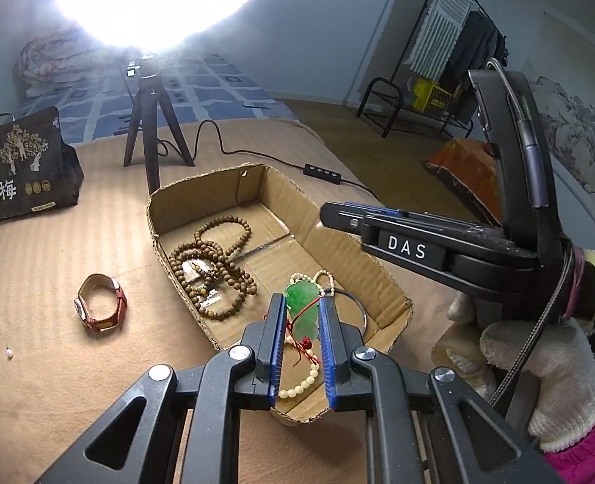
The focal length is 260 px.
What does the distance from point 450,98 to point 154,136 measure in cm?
238.8

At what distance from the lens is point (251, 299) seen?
0.27 metres

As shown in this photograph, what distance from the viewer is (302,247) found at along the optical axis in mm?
332

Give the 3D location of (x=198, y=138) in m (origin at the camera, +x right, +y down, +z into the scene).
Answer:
(-0.193, -0.200, 0.454)

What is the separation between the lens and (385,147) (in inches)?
61.11

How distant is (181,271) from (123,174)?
22.9 cm

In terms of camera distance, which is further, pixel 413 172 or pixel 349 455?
pixel 413 172

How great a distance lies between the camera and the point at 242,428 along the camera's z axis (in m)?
0.18

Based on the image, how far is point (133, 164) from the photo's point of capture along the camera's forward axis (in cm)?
36.2

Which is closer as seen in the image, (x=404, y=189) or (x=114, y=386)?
(x=114, y=386)

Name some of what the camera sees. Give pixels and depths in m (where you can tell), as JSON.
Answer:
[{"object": "green jade pendant", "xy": [299, 305], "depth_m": 0.132}, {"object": "red-strap watch", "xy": [101, 304], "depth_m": 0.210}, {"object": "black printed bag", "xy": [17, 172]}, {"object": "small loose pearl", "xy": [10, 353]}, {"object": "cardboard box", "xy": [211, 185], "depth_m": 0.300}]

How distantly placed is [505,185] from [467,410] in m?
0.09

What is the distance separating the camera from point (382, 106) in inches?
82.30

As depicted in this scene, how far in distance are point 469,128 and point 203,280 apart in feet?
10.38

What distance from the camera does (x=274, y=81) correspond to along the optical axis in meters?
1.57

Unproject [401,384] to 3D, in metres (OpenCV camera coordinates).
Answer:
(0.030, 0.042, 0.063)

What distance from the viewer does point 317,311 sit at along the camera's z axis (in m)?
0.13

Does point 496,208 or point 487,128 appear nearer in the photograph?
point 487,128
